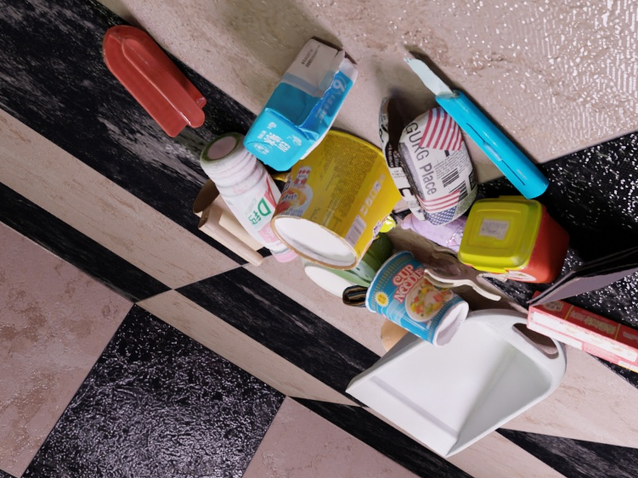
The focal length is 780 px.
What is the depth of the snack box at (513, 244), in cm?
79.2
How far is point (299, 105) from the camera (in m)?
0.719
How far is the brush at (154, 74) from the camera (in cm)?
88.8
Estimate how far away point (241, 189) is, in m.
0.994
